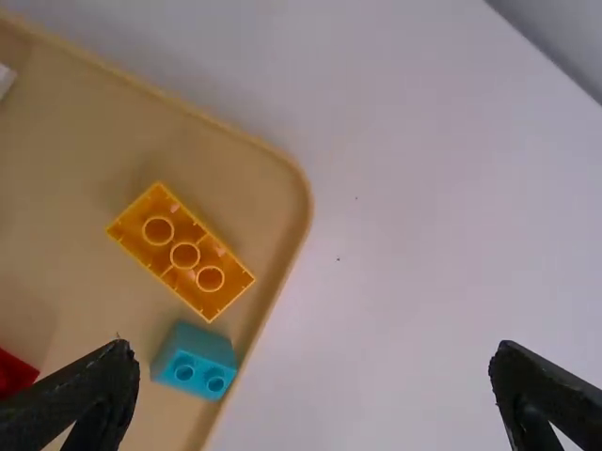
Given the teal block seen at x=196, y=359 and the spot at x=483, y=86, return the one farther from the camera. spot at x=483, y=86
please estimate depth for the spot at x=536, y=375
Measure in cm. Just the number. 7.6
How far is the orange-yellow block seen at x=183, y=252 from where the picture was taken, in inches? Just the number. 6.7
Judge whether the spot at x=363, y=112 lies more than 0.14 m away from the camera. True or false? True.
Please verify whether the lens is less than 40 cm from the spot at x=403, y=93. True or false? True.
